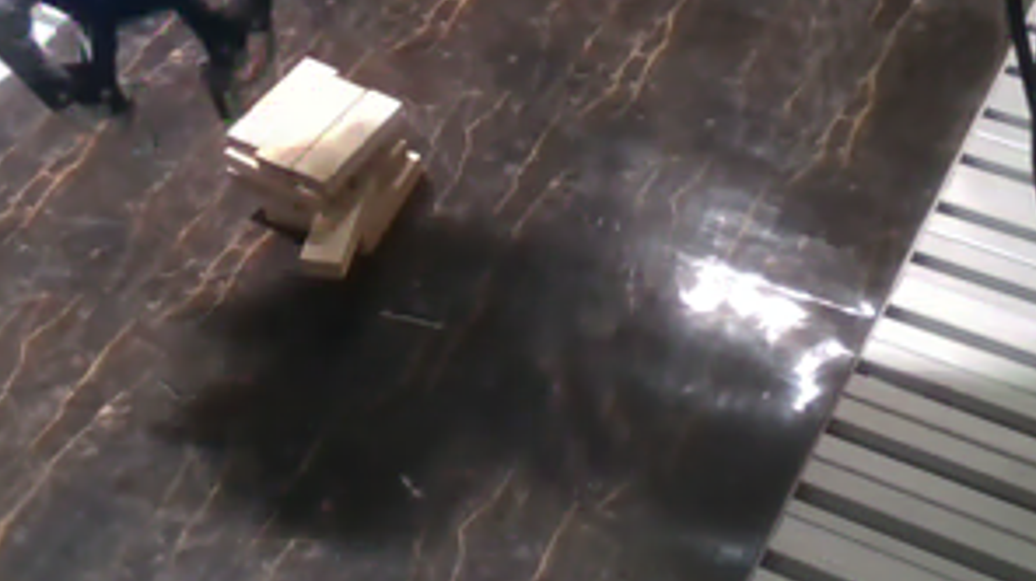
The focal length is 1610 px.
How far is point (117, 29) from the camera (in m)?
0.746
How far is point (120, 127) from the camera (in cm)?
78.3
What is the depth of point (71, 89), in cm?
75.5
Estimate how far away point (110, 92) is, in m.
0.763
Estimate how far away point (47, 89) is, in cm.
74.7
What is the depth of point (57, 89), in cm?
74.9
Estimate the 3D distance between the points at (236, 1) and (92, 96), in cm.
8.2
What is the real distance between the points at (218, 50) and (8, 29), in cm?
9.7
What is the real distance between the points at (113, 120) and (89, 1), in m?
0.076
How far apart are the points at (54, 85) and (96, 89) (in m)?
0.019
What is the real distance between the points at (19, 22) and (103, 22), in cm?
3.7
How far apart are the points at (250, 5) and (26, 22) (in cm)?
10.1
